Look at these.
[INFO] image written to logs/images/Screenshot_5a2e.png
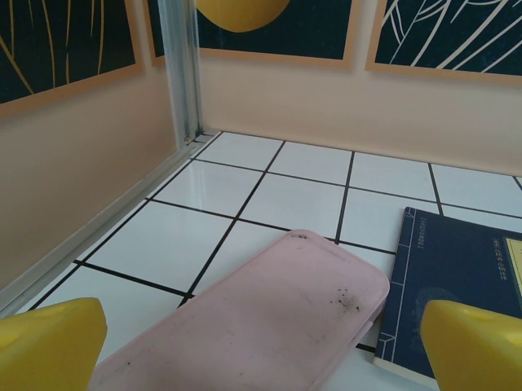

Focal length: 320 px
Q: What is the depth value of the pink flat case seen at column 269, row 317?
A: Roughly 0.192 m from the viewpoint.
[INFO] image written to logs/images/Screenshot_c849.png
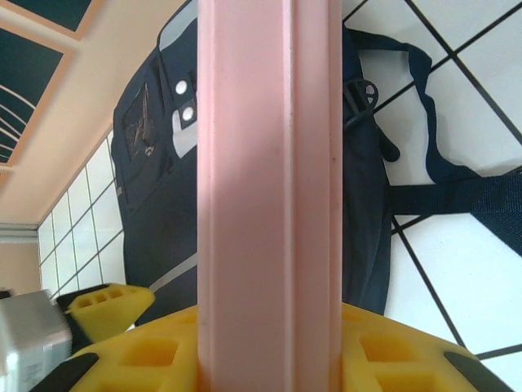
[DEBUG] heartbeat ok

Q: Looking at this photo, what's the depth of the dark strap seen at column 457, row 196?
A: 0.233 m, roughly.
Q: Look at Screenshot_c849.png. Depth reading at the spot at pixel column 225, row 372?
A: Looks like 0.058 m.
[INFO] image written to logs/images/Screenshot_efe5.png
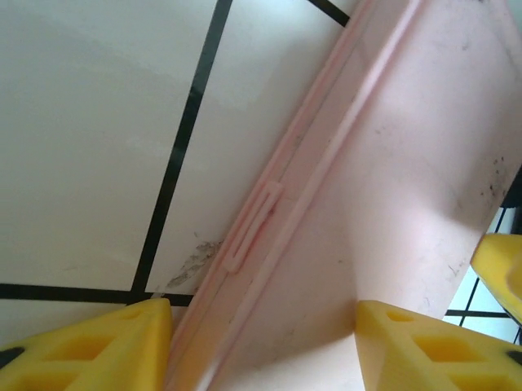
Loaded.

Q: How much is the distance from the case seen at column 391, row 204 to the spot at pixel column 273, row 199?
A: Best guess: 0.035 m.
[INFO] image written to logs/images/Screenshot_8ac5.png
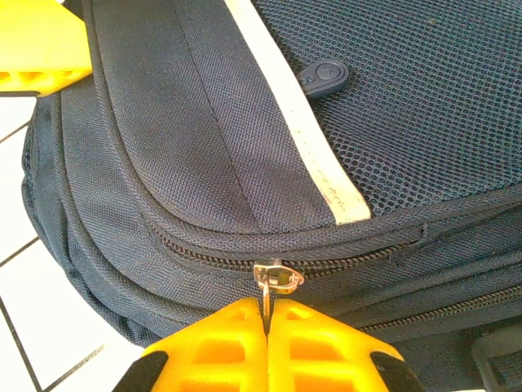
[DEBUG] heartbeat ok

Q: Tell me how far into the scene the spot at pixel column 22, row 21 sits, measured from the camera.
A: Roughly 0.130 m from the viewpoint.
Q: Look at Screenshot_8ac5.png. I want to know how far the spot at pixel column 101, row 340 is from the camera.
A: It's about 0.218 m away.
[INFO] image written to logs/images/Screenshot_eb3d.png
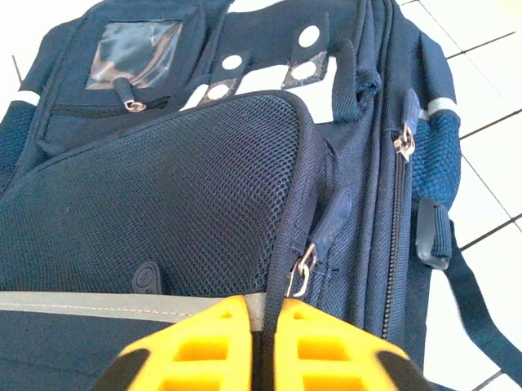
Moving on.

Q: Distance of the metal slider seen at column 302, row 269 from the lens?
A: Roughly 0.093 m.
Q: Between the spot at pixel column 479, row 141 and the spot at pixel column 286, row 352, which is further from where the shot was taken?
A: My answer is the spot at pixel column 479, row 141.
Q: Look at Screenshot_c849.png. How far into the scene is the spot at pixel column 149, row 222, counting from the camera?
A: The spot at pixel column 149, row 222 sits about 0.347 m away.
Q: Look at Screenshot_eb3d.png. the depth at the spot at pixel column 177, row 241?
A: Somewhere near 0.131 m.
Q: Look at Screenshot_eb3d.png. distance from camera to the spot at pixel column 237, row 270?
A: Roughly 0.104 m.
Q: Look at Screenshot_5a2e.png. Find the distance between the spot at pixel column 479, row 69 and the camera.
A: The spot at pixel column 479, row 69 sits about 0.390 m away.
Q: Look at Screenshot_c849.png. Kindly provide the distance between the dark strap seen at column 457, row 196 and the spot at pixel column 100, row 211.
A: Best guess: 0.582 m.
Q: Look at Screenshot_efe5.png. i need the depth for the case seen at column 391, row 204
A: Looks like 0.092 m.
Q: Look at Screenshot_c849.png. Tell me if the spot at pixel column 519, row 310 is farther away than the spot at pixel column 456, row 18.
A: No.
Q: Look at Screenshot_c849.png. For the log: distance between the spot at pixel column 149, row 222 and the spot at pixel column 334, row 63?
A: That's roughly 0.318 m.
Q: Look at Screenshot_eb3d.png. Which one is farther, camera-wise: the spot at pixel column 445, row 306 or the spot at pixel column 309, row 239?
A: The spot at pixel column 445, row 306 is the farther one.
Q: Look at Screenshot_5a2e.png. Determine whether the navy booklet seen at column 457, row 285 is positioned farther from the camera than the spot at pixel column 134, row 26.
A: No.
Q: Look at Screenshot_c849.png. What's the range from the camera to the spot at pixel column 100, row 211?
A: Roughly 0.605 m from the viewpoint.
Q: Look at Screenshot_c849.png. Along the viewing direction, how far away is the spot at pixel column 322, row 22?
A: The spot at pixel column 322, row 22 sits about 0.062 m away.
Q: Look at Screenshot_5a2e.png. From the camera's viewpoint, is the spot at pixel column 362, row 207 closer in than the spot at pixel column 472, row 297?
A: No.
